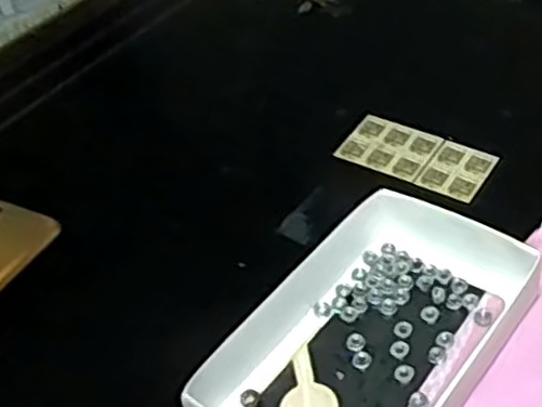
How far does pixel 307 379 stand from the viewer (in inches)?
19.62

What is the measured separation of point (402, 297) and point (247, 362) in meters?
0.115

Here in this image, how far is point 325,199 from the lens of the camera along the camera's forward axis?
61.4cm

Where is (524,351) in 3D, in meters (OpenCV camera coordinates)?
(0.164, 0.096, 0.477)

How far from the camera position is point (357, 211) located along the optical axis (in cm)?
54.6

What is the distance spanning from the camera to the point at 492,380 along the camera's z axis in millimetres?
466

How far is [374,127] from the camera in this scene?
665 millimetres

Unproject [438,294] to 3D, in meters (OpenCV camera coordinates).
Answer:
(0.117, 0.064, 0.526)

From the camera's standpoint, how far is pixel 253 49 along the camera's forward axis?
2.477 feet

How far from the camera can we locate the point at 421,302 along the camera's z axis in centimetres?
52.4

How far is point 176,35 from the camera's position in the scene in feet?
2.570

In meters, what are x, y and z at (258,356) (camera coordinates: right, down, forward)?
(-0.006, 0.098, 0.505)

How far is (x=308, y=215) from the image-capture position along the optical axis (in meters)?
0.604
